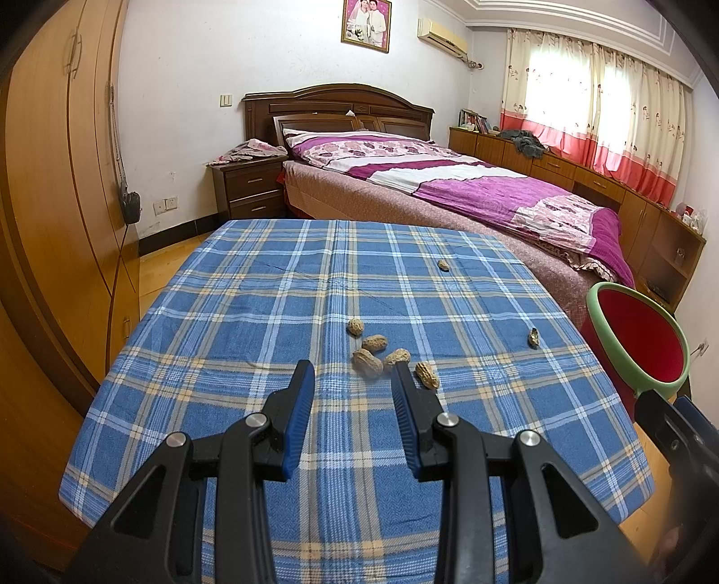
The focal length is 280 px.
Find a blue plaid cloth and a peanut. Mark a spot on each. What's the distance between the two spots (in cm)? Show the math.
Blue plaid cloth: pixel (268, 294), depth ≈ 32.3 cm
Peanut: pixel (365, 361), depth ≈ 23.4 cm
Gap across the image ≈ 12.8 cm
Depth gap = 32.3 - 23.4 = 8.9 cm
Distance = sqrt(gap across the image^2 + depth gap^2) = sqrt(12.8^2 + 8.9^2) = 15.6 cm
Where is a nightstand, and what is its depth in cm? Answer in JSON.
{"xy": [248, 191], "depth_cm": 156.8}
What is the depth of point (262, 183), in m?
1.60
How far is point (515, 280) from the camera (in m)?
0.39
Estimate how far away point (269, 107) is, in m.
1.60
